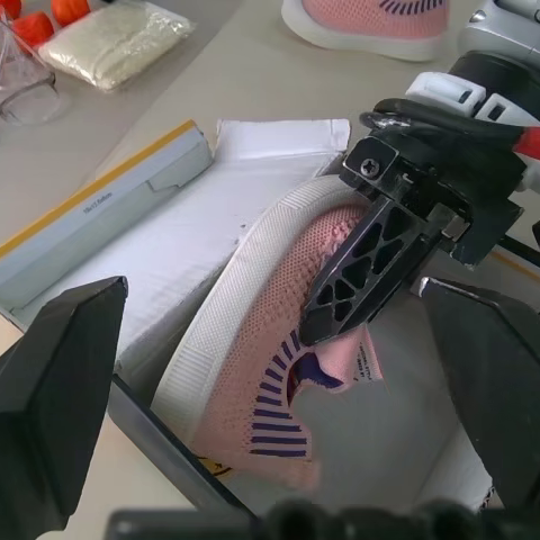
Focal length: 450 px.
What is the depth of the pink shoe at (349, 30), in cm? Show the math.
Actual span ≈ 13.6 cm
Endpoints: (291, 30), (446, 30)
Span in pixels = 446 − 291 = 155 px
Distance = focal length × actual span ÷ span in pixels = 450 × 13.6 ÷ 155 = 39.5 cm
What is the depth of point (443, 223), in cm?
16.6
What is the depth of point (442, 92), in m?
0.171
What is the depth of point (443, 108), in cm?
17.0
